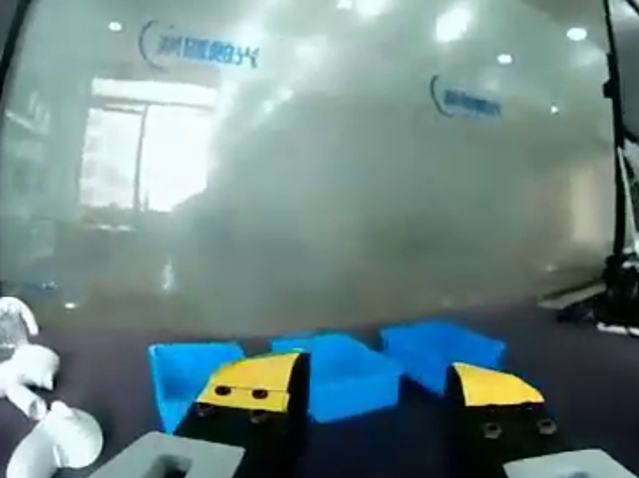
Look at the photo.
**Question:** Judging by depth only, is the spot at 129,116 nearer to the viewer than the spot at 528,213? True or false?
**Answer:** true

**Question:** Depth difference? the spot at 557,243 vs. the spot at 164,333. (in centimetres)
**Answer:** 38.3 cm

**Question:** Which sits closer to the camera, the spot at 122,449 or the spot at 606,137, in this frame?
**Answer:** the spot at 122,449

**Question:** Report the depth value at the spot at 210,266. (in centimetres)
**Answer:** 66.6 cm

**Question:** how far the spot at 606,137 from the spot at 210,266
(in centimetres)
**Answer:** 148.1 cm

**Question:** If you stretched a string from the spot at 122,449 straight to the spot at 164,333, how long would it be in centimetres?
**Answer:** 36.7 cm

